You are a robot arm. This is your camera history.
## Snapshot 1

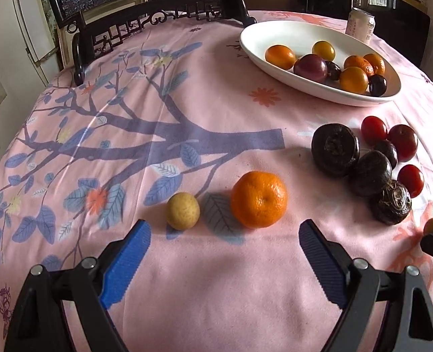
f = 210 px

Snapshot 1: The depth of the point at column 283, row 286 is 11.7 centimetres.
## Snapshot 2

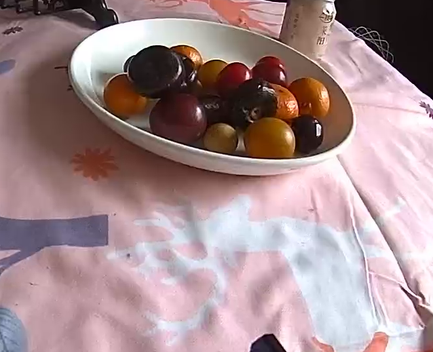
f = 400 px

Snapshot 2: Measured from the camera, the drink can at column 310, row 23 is 48.2 centimetres away.
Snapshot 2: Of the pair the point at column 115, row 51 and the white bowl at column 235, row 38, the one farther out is the white bowl at column 235, row 38.
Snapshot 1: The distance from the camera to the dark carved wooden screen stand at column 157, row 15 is 32.7 centimetres.
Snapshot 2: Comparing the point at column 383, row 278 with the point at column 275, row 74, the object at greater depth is the point at column 275, row 74.
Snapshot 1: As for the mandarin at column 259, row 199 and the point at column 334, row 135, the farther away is the point at column 334, row 135.
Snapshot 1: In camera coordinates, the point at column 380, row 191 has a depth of 12.1 centimetres.
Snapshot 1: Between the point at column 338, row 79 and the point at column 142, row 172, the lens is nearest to the point at column 142, row 172.
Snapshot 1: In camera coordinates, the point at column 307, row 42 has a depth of 29.1 centimetres.
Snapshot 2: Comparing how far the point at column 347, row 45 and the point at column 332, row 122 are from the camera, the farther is the point at column 347, row 45.
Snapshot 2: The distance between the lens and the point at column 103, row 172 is 27.0 centimetres.
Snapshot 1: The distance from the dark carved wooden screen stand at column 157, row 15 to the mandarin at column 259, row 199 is 43.5 centimetres.
